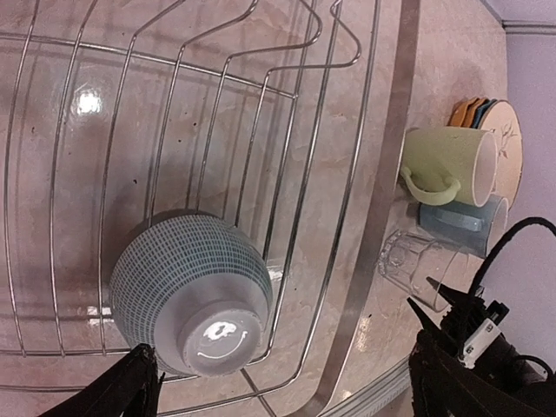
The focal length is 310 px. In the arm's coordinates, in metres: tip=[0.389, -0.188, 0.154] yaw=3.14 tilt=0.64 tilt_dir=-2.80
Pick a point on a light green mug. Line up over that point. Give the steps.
Light green mug: at (447, 166)
Going straight down, the gripper lands at: (199, 279)
Error right in the picture ≈ 0.248 m
Error up in the picture ≈ 0.041 m
Picture right, in the arm's axes = (cos(yaw), sin(yaw)) = (cos(3.14), sin(3.14)) = (-1.000, 0.002)
Picture up, in the arm's axes = (-sin(yaw), cos(yaw)) = (-0.002, -1.000)
Move = error right · picture right + error up · picture up = 0.248 · (-1.000, 0.002) + 0.041 · (-0.002, -1.000) = (-0.248, -0.041) m
Target = tip + move = (0.389, -0.188) + (-0.248, -0.041) = (0.141, -0.229) m
Distance to move = √((-0.248)² + (-0.041)²) = 0.251 m
Lined up before the move (within 0.02 m)? 0.251 ≥ 0.02, so no
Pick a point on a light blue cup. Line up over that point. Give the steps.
Light blue cup: at (460, 221)
Going straight down, the gripper lands at: (199, 279)
Error right in the picture ≈ 0.296 m
Error up in the picture ≈ -0.026 m (measured parallel to the ground, though from here the point appears above the landing spot)
Picture right, in the arm's axes = (cos(yaw), sin(yaw)) = (cos(3.14), sin(3.14)) = (-1.000, 0.002)
Picture up, in the arm's axes = (-sin(yaw), cos(yaw)) = (-0.002, -1.000)
Move = error right · picture right + error up · picture up = 0.296 · (-1.000, 0.002) + (-0.026) · (-0.002, -1.000) = (-0.296, 0.027) m
Target = tip + move = (0.389, -0.188) + (-0.296, 0.027) = (0.093, -0.161) m
Distance to move = √((-0.296)² + 0.027²) = 0.297 m
Lined up before the move (within 0.02 m)? 0.297 ≥ 0.02, so no
